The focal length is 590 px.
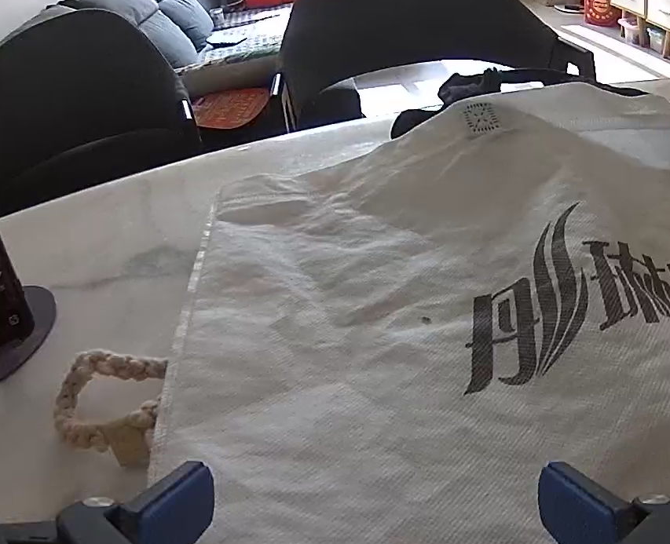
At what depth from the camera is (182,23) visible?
2.292m

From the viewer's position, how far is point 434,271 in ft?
0.879

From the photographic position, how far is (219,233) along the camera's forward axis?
328 mm

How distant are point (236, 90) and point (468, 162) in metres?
0.932

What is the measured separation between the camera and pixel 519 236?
0.896 ft

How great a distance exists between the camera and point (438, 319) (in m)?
0.241

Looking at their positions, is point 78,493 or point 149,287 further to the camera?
point 149,287

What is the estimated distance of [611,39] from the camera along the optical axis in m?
3.001

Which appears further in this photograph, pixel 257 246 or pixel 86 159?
pixel 86 159

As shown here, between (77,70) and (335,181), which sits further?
(77,70)

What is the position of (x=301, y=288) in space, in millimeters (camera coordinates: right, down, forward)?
(-16, 8, 274)

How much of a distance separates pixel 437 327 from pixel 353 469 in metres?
0.075

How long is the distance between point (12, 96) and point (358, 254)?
37.27 inches

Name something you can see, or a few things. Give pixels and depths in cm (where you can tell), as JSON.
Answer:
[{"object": "marble table", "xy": [99, 229], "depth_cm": 36.3}, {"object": "round stand", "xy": [31, 344]}, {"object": "white non-woven shopping bag", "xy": [547, 276], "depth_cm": 24.5}]

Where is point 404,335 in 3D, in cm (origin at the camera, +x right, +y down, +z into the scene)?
(2.8, 2.6, 23.7)

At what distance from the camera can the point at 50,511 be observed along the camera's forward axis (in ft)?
0.623

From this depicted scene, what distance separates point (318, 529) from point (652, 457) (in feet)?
0.365

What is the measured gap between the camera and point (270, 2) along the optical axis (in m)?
2.961
